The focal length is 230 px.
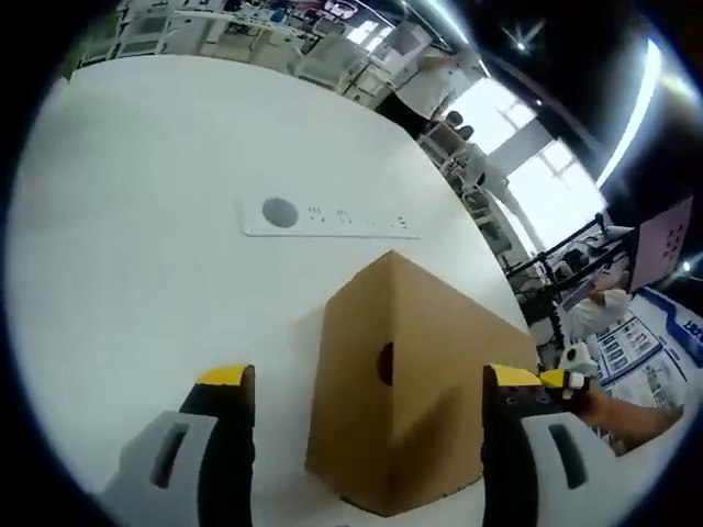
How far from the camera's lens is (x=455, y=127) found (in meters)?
2.481

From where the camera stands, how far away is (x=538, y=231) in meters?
3.785

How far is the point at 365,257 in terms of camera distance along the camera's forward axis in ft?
0.941

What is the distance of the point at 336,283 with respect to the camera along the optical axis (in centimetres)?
23.8

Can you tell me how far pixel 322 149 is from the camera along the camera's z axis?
1.187ft

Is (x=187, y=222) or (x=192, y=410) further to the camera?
(x=187, y=222)

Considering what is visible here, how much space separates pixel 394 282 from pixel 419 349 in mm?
42

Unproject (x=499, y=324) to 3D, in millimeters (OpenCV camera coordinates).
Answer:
(140, 61, 208)

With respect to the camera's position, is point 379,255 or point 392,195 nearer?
point 379,255

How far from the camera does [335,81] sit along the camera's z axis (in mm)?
1697

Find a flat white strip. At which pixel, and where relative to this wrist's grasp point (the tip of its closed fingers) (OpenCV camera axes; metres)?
[328, 216], offset (-0.042, -0.112, 0.158)

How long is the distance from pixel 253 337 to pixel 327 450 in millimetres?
100

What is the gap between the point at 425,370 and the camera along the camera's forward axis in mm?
113

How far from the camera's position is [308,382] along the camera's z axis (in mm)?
166

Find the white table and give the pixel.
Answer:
(132,220)

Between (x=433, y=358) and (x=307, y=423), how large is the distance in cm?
11.1

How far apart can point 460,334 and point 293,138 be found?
36.4 cm

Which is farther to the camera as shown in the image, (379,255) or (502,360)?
(379,255)

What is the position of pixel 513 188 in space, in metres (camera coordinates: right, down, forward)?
(3.222, -1.686, 4.077)

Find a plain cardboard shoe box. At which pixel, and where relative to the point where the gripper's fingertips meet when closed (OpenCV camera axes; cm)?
[412, 390], offset (2.6, 1.2, -2.2)
